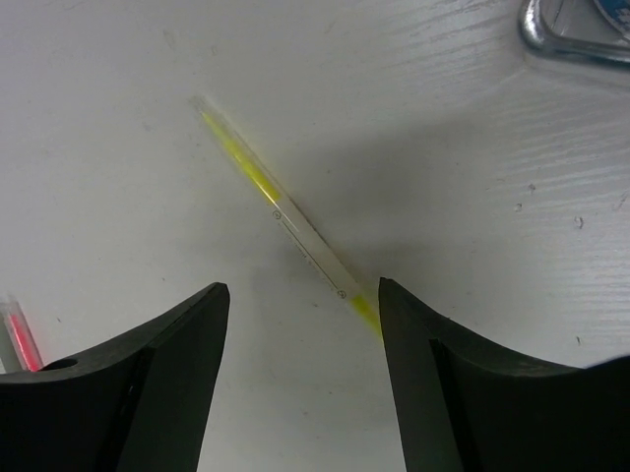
> The spot at pixel <499, 179> and the spot at pixel <283, 427>: which of them is farther from the lens? Use a full sentence.
Between the spot at pixel <499, 179> and the spot at pixel <283, 427>, the more distant from the lens is the spot at pixel <283, 427>.
> Depth check: which is nearer the camera, the spot at pixel <291, 307> or the spot at pixel <334, 93>? Use a full sentence.
Checking the spot at pixel <291, 307> against the spot at pixel <334, 93>, the one with less depth is the spot at pixel <334, 93>.
> Work out how far the spot at pixel <503, 237> is from the camera's viewpoint. Use a full sentence.
From the viewpoint of this photo, the spot at pixel <503, 237> is 135 millimetres away.
> Between the spot at pixel <334, 93> and the spot at pixel <503, 237>, what's the distance? Use a full sentence.
The Euclidean distance from the spot at pixel <334, 93> to the spot at pixel <503, 237> measures 78 millimetres.
